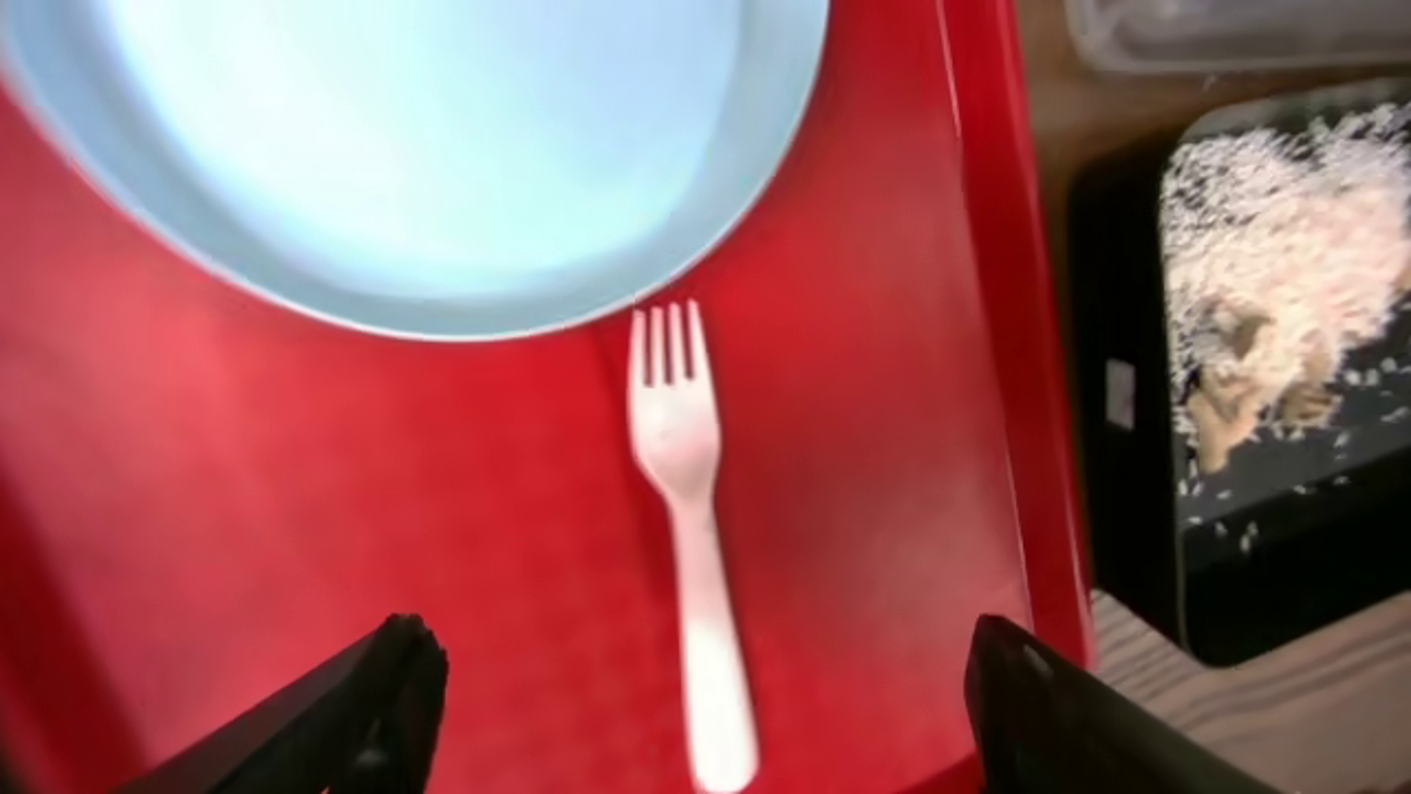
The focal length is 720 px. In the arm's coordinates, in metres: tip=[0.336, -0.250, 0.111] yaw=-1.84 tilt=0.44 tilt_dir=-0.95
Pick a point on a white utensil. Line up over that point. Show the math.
White utensil: pixel (673, 417)
Where the gripper would land: (589, 468)
Gap right in the picture ~ 0.024 m
Gap up in the picture ~ 0.015 m
Picture right, in the arm's axes = (cos(yaw), sin(yaw)) = (cos(-1.84), sin(-1.84)) = (-0.266, -0.964)
Picture up, in the arm's axes = (-sin(yaw), cos(yaw)) = (0.964, -0.266)
Move = gap right * picture right + gap up * picture up = 0.024 * (-0.266, -0.964) + 0.015 * (0.964, -0.266) = (0.008, -0.027) m
Target = tip + move = (0.336, -0.250) + (0.008, -0.027) = (0.344, -0.277) m
Length of the move = sqrt(0.008**2 + (-0.027)**2) = 0.028 m
Lined up already (within 0.02 m)? 0.028 >= 0.02, so no
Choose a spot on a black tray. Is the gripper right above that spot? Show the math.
Black tray: pixel (1242, 570)
Where the gripper would land: (589, 468)
Gap right in the picture ~ 0.263 m
Gap up in the picture ~ -0.056 m
Picture right, in the arm's axes = (cos(yaw), sin(yaw)) = (cos(-1.84), sin(-1.84)) = (-0.266, -0.964)
Picture up, in the arm's axes = (-sin(yaw), cos(yaw)) = (0.964, -0.266)
Move = gap right * picture right + gap up * picture up = 0.263 * (-0.266, -0.964) + (-0.056) * (0.964, -0.266) = (-0.124, -0.239) m
Target = tip + move = (0.336, -0.250) + (-0.124, -0.239) = (0.212, -0.489) m
Length of the move = sqrt((-0.124)**2 + (-0.239)**2) = 0.269 m
Lined up (within 0.02 m)? 0.269 >= 0.02, so no
